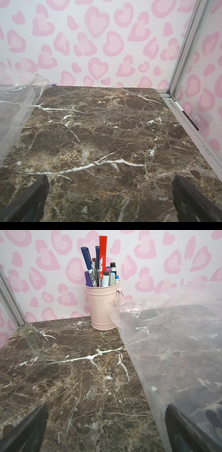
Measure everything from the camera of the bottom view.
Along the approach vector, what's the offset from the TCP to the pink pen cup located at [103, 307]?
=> Still 27.8 centimetres.
